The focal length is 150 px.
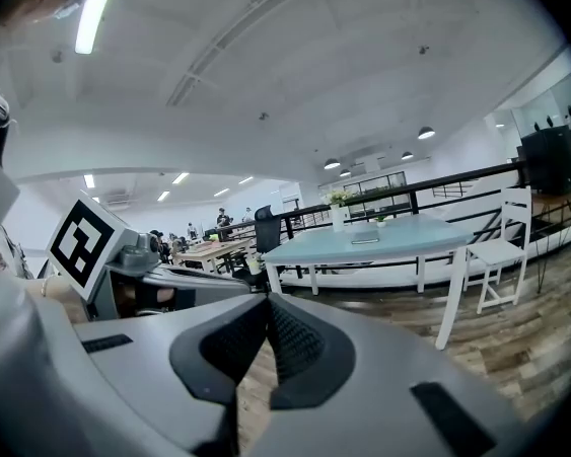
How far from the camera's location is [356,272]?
73.45 inches

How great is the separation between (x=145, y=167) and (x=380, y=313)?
358.1 cm

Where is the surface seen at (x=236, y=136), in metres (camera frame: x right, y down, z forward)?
(-1.112, -2.159, 3.104)

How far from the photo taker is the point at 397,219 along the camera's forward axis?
3.908 ft

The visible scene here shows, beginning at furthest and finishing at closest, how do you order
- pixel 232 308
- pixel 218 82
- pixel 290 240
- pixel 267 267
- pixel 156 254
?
pixel 218 82, pixel 290 240, pixel 267 267, pixel 156 254, pixel 232 308

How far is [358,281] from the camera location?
165.4cm

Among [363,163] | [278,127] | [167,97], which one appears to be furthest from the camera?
[363,163]

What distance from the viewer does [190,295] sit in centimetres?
11.6

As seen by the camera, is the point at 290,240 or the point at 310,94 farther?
the point at 310,94

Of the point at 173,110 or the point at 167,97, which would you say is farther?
the point at 173,110

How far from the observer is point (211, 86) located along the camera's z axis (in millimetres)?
1904

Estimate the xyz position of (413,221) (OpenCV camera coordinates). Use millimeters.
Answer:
(946, -39, 969)

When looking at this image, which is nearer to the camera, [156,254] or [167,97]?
[156,254]

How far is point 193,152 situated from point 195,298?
3.230m

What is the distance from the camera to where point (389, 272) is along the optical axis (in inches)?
62.76

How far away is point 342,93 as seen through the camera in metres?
2.891

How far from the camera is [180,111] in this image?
203.3 centimetres

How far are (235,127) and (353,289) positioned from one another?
12.665ft

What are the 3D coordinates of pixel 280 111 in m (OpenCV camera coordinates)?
(-0.075, -2.882, 3.203)

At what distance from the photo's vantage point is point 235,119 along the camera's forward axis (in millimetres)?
2971

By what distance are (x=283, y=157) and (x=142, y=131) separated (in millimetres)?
3754

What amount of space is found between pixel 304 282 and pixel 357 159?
6418 mm

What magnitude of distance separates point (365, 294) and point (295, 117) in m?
4.226
